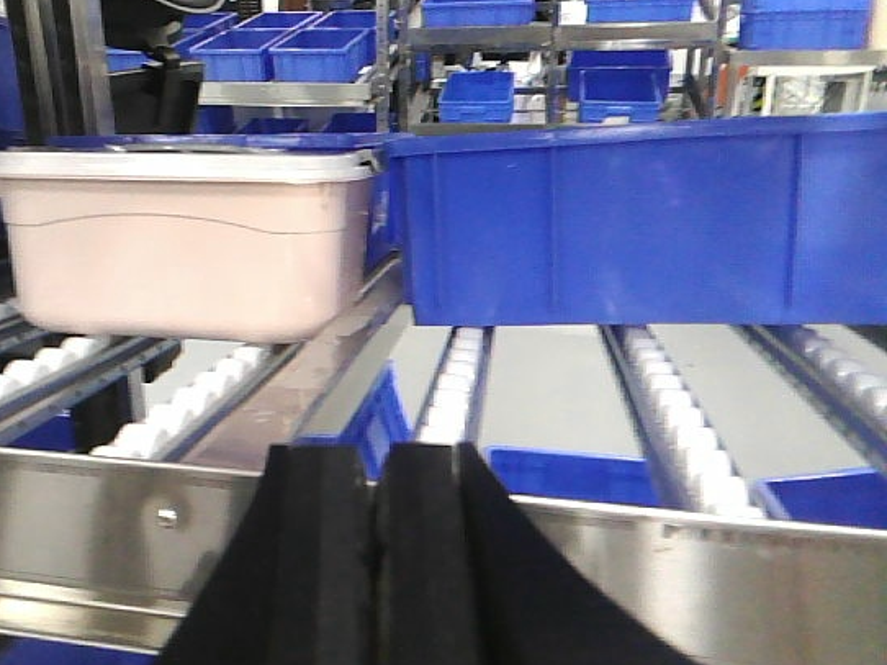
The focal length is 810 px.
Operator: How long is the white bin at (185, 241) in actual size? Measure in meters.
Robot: 0.295 m
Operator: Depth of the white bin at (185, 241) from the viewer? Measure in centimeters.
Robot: 64.4 cm
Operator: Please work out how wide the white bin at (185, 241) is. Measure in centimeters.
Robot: 15.4 cm
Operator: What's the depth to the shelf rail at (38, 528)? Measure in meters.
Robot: 0.397 m
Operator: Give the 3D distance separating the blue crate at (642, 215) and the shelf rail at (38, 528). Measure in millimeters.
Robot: 504 mm
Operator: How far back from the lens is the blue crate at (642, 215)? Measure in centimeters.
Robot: 66.8 cm
